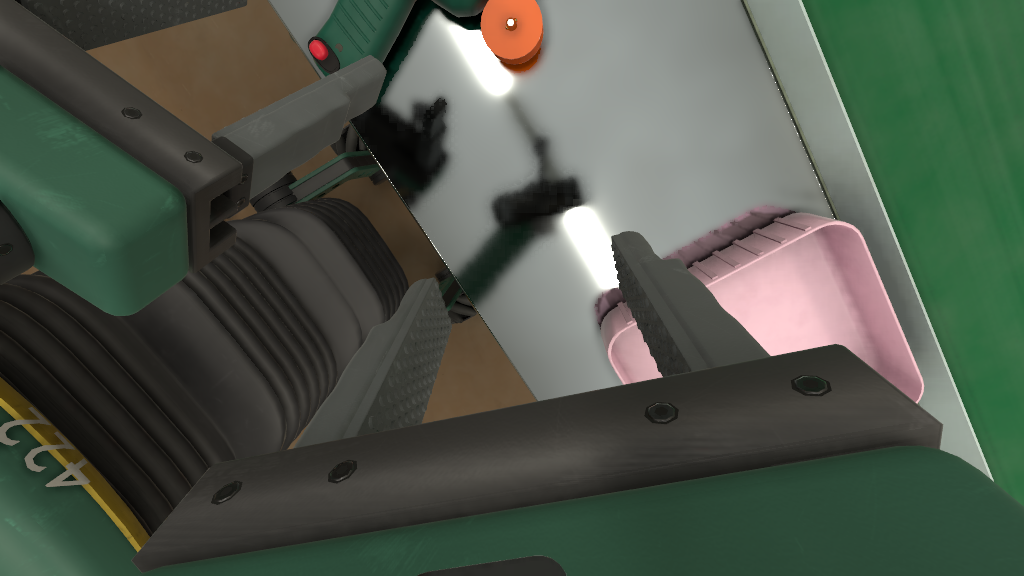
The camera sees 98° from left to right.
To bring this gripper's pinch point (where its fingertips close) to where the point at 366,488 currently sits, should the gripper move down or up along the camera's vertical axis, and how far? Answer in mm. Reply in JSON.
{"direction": "down", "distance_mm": 32}

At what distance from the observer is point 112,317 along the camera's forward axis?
0.436 meters

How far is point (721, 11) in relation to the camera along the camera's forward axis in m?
0.280

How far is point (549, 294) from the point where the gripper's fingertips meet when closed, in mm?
157

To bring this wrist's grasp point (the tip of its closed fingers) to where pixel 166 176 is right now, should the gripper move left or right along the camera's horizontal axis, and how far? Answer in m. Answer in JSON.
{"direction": "left", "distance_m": 0.107}

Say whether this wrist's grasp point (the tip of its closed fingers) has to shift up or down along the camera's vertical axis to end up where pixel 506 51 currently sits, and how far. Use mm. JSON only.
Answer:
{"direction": "up", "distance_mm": 138}

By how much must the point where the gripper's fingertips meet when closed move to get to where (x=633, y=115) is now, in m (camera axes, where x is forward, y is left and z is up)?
(0.115, -0.074, 0.113)

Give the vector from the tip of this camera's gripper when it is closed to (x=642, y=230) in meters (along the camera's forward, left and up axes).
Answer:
(0.137, -0.087, 0.039)

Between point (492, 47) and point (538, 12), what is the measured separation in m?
0.032

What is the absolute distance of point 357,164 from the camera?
83.6 centimetres

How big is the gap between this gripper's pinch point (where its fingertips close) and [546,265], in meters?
0.151

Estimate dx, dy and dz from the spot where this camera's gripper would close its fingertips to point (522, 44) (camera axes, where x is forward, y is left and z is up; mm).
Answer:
(79, 0, 141)

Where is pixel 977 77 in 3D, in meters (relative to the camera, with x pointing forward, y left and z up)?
(0.272, -0.281, 0.127)

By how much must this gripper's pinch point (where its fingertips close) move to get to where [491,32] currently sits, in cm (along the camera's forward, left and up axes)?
(7.9, 1.8, 14.7)

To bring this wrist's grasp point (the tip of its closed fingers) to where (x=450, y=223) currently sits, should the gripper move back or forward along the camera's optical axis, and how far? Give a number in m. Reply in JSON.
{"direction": "forward", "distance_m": 0.144}

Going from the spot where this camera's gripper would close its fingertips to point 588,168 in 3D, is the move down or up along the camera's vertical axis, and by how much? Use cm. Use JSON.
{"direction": "up", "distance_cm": 8.1}

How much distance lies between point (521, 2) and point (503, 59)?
3.6 cm

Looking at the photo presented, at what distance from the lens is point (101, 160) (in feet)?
0.404

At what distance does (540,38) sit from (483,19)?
39mm

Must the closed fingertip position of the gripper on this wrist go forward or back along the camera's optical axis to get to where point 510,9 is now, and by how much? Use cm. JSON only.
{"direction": "forward", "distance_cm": 7.4}
